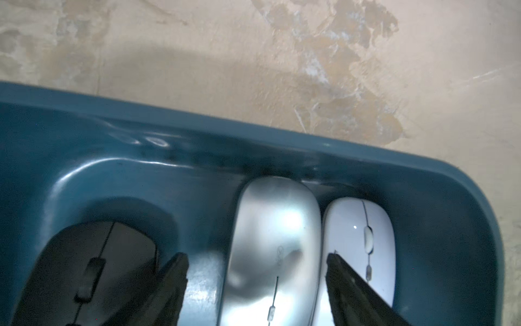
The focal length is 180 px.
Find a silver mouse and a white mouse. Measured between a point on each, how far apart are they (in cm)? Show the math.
Silver mouse: at (273, 263), depth: about 10.3 cm
White mouse: at (359, 233), depth: about 11.9 cm
Gap in the image plane: about 5.8 cm
Depth gap = 11.9 - 10.3 = 1.6 cm
Straight-line distance = sqrt(gap in the image plane^2 + depth gap^2) = sqrt(5.8^2 + 1.6^2) = 6.0 cm
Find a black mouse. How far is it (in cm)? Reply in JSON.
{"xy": [96, 265], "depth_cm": 8.8}
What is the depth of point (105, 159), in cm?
10.8
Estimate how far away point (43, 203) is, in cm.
9.9
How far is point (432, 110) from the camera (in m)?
0.166
